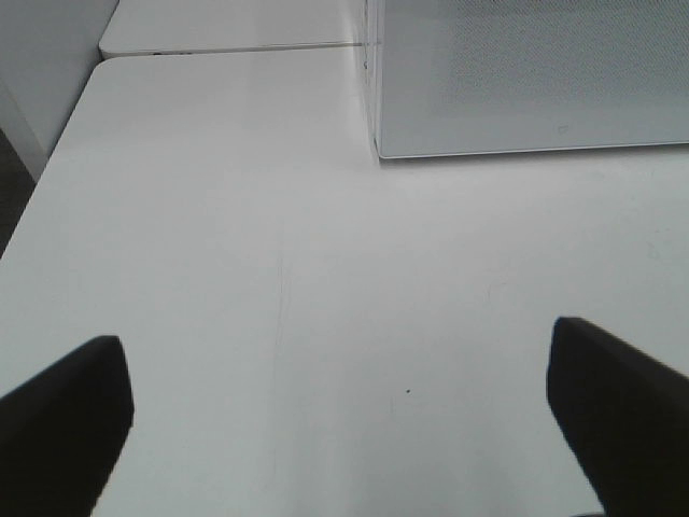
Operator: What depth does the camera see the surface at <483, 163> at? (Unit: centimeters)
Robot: Its depth is about 55.3 cm.
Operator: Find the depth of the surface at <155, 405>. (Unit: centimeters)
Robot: I'd say 39.6 cm.
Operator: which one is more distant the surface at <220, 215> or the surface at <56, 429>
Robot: I'd go with the surface at <220, 215>.
